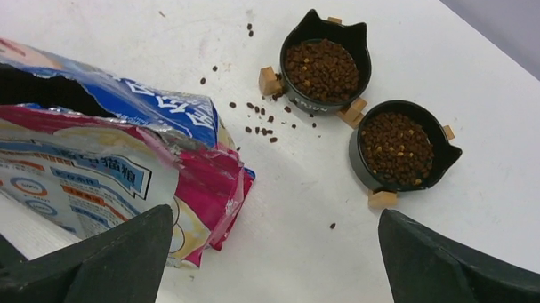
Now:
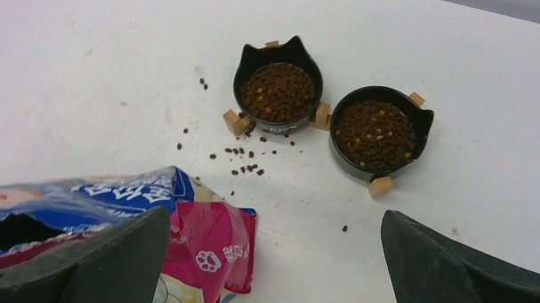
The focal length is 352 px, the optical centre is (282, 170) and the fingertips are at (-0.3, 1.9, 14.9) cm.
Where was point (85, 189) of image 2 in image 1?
[127, 83]
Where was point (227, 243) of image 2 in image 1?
[231, 195]
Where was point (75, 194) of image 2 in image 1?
[118, 83]
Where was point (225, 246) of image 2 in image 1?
[229, 198]
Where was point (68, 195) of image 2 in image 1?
[111, 81]
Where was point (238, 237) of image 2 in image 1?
[239, 194]
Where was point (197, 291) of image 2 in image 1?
[207, 232]
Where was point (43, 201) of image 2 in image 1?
[92, 76]
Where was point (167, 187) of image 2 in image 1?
[210, 116]
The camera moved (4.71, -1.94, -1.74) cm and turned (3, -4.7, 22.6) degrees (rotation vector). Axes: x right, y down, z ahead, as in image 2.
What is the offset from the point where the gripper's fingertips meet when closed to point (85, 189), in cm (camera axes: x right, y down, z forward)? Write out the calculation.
Match in image 1: (127, 83)
Lens distortion: small
With the camera's turn undone = (127, 83) rotated by (-3, 4.7, -22.6) degrees = (144, 162)
Shift in x = 144 - 85 = 59 px
Pixels from centre = 144 - 282 = -138 px
Depth = (focal length × move right - pixels from centre × move ahead) / shift = (352 × 4.71 - (-138) × (-1.74)) / 59 = (1657.92 - 240.12) / 59 = 1417.8 / 59 = 24.0 cm
Right of the camera = (x - centre x) × depth / focal length = (85 - 282) × 24.0 / 352 = -13.4 cm
Down from the camera = (y - centre y) × depth / focal length = (189 - 170) × 24.0 / 352 = 1.3 cm
Offset = (right, down, depth) - fingertips = (-13.4, 1.3, 24.0) - (-0.3, 1.9, 14.9) = (-13.1, -0.6, 9.1) cm
Between the fingers? no
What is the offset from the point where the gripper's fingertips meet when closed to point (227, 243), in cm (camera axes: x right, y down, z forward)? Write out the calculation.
Match in image 1: (231, 195)
Lens distortion: small
With the camera's turn undone = (231, 195) rotated by (-3, 4.7, -22.6) degrees = (276, 225)
Shift in x = 276 - 227 = 49 px
Pixels from centre = 276 - 282 = -6 px
Depth = (focal length × move right - pixels from centre × move ahead) / shift = (352 × 4.71 - (-6) × (-1.74)) / 49 = (1657.92 - 10.44) / 49 = 1647.48 / 49 = 33.6 cm
Right of the camera = (x - centre x) × depth / focal length = (227 - 282) × 33.6 / 352 = -5.2 cm
Down from the camera = (y - centre y) × depth / focal length = (243 - 170) × 33.6 / 352 = 7.0 cm
Offset = (right, down, depth) - fingertips = (-5.2, 7.0, 33.6) - (-0.3, 1.9, 14.9) = (-4.9, 5.1, 18.7) cm
Between the fingers? no
